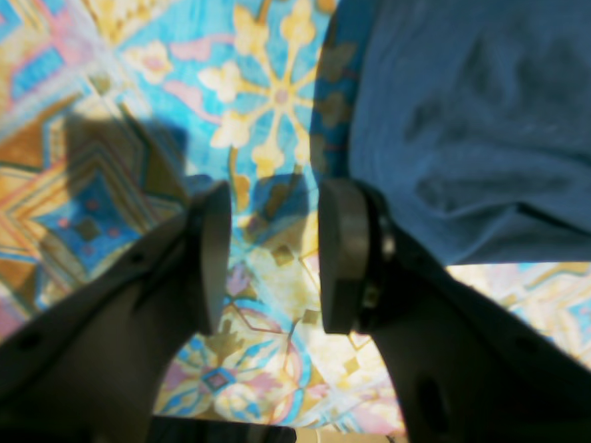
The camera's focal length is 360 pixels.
Please tell me the depth of the spot at x=165, y=94 as seen from the camera. Use centimetres.
12.9 cm, roughly.
please estimate depth for the spot at x=324, y=82
Use centimetres.
Roughly 13.6 cm.
What's the z-distance of the spot at x=382, y=40 from the camera? Use centimetres.
The spot at x=382, y=40 sits about 13.4 cm away.
the depth at the spot at x=572, y=119? Use centimetres.
Approximately 15.1 cm.
So how far away from us is the spot at x=135, y=115 in this picture? Use centimetres.
The camera is 13.0 cm from the spot at x=135, y=115.
Looking at this photo, is the spot at x=289, y=340 or the spot at x=422, y=110 farther from where the picture was taken?
The spot at x=289, y=340.
In three-dimensional space, how far apart are the spot at x=289, y=340 and the spot at x=324, y=82? Use centimetres.
Around 11.2 cm, point to point.
